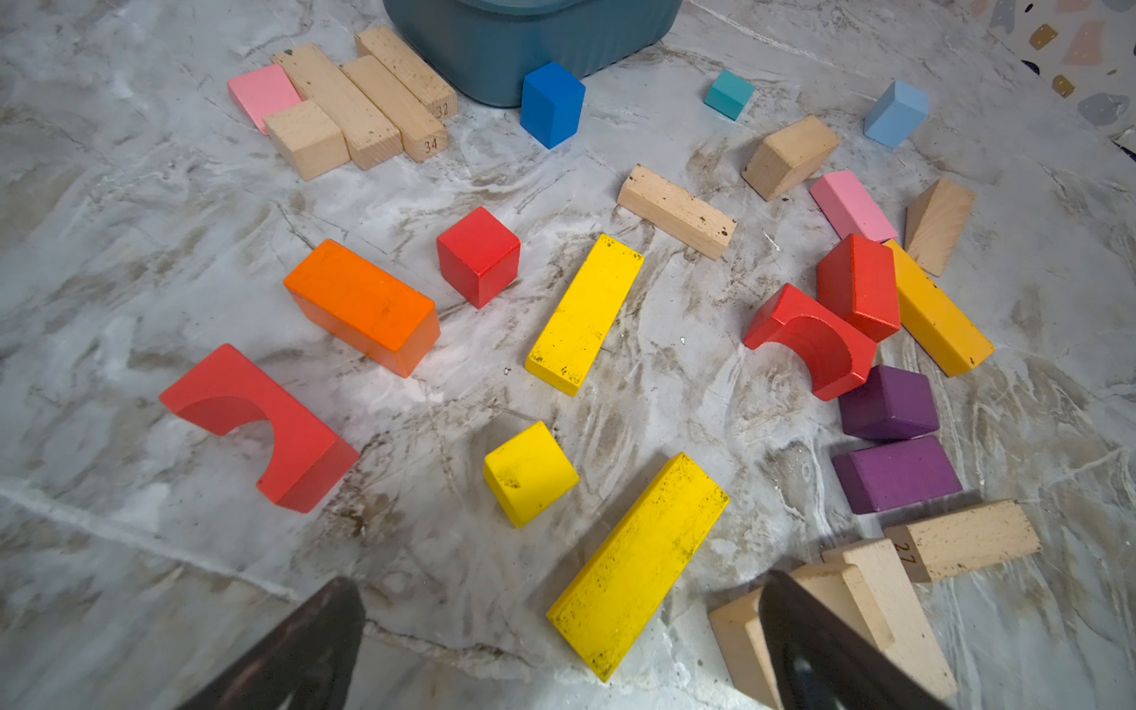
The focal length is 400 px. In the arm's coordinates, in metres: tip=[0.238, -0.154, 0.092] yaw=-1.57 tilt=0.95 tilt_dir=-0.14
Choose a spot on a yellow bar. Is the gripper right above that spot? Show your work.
Yellow bar: pixel (605, 607)
Spot straight below the gripper: (527, 587)
Offset right in the picture ≈ 0.029 m
Offset up in the picture ≈ -0.006 m
Picture right, in the arm's axes = (cos(yaw), sin(yaw)) = (cos(-1.57), sin(-1.57)) = (0.001, -1.000)
Picture up, in the arm's axes = (-sin(yaw), cos(yaw)) = (1.000, 0.001)
Move = offset right · picture right + offset up · picture up = 0.029 · (0.001, -1.000) + (-0.006) · (1.000, 0.001) = (-0.006, -0.029) m
Goal = tip + move = (0.238, -0.154) + (-0.006, -0.029) = (0.232, -0.183) m
Distance to move = √((-0.006)² + (-0.029)²) = 0.030 m
Lined up (within 0.02 m)? 0.030 ≥ 0.02, so no
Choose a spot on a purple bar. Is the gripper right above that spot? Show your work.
Purple bar: pixel (897, 474)
Spot straight below the gripper: (527, 587)
Offset right in the picture ≈ 0.183 m
Offset up in the picture ≈ 0.046 m
Picture right, in the arm's axes = (cos(yaw), sin(yaw)) = (cos(-1.57), sin(-1.57)) = (0.001, -1.000)
Picture up, in the arm's axes = (-sin(yaw), cos(yaw)) = (1.000, 0.001)
Move = offset right · picture right + offset up · picture up = 0.183 · (0.001, -1.000) + 0.046 · (1.000, 0.001) = (0.046, -0.183) m
Goal = tip + move = (0.238, -0.154) + (0.046, -0.183) = (0.284, -0.337) m
Distance to move = √(0.046² + (-0.183)²) = 0.189 m
Lined up (within 0.02 m)? 0.189 ≥ 0.02, so no
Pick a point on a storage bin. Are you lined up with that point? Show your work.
Storage bin: pixel (483, 40)
Spot straight below the gripper: (527, 587)
Offset right in the picture ≈ -0.039 m
Offset up in the picture ≈ 0.258 m
Picture right, in the arm's axes = (cos(yaw), sin(yaw)) = (cos(-1.57), sin(-1.57)) = (0.001, -1.000)
Picture up, in the arm's axes = (-sin(yaw), cos(yaw)) = (1.000, 0.001)
Move = offset right · picture right + offset up · picture up = -0.039 · (0.001, -1.000) + 0.258 · (1.000, 0.001) = (0.258, 0.039) m
Goal = tip + move = (0.238, -0.154) + (0.258, 0.039) = (0.496, -0.115) m
Distance to move = √(0.258² + 0.039²) = 0.261 m
Lined up (within 0.02 m)? 0.261 ≥ 0.02, so no
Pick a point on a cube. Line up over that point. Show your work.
Cube: pixel (479, 247)
Spot straight below the gripper: (527, 587)
Offset right in the picture ≈ -0.031 m
Offset up in the picture ≈ 0.134 m
Picture right, in the arm's axes = (cos(yaw), sin(yaw)) = (cos(-1.57), sin(-1.57)) = (0.001, -1.000)
Picture up, in the arm's axes = (-sin(yaw), cos(yaw)) = (1.000, 0.001)
Move = offset right · picture right + offset up · picture up = -0.031 · (0.001, -1.000) + 0.134 · (1.000, 0.001) = (0.134, 0.031) m
Goal = tip + move = (0.238, -0.154) + (0.134, 0.031) = (0.372, -0.123) m
Distance to move = √(0.134² + 0.031²) = 0.138 m
Lined up before moving (within 0.02 m)? 0.138 ≥ 0.02, so no
